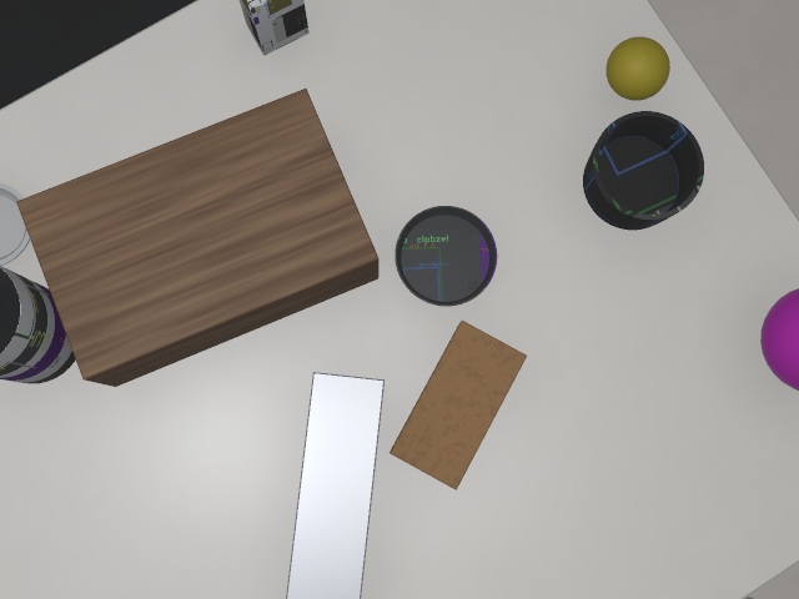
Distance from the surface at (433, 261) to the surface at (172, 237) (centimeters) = 16.5 cm
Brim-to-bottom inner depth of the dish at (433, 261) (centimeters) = 0.8 cm
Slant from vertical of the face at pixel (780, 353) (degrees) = 20°
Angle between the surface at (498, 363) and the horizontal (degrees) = 0°
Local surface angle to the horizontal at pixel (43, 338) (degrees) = 90°
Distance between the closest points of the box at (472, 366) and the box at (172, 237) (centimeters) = 5.8 cm
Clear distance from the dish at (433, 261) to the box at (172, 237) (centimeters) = 1.2 cm
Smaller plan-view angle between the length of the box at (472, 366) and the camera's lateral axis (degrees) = 61°
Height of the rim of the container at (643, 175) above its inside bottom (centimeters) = 3.3 cm
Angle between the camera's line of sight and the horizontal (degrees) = 81°
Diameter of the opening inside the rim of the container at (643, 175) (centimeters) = 6.2 cm
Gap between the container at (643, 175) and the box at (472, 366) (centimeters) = 10.3 cm
